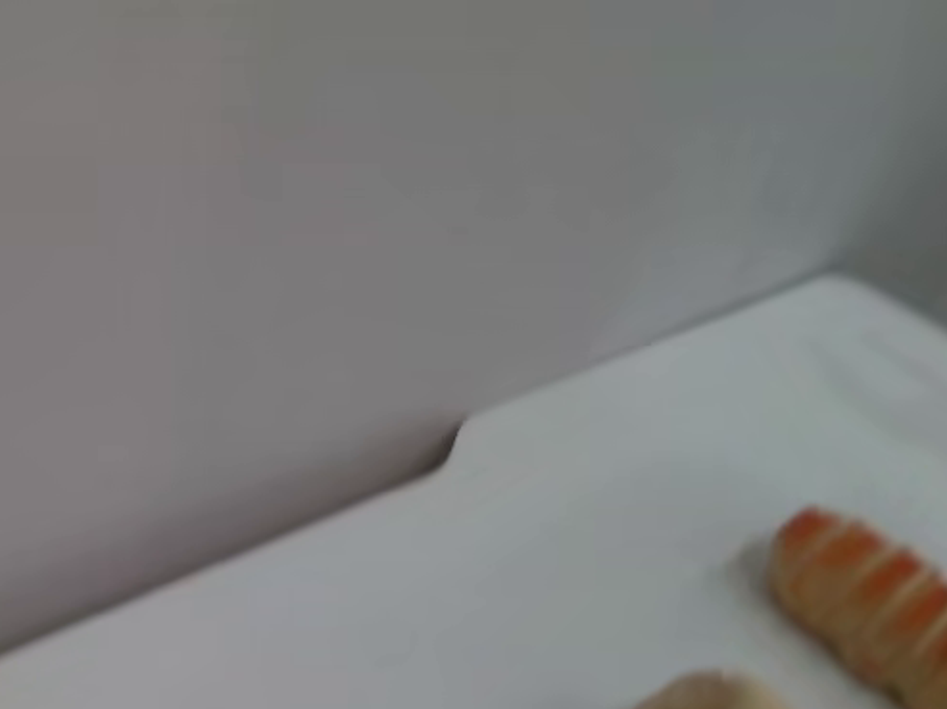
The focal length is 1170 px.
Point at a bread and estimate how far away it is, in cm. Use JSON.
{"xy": [878, 613], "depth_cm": 45.7}
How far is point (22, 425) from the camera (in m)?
0.38
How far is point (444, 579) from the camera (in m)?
0.47
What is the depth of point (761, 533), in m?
0.54
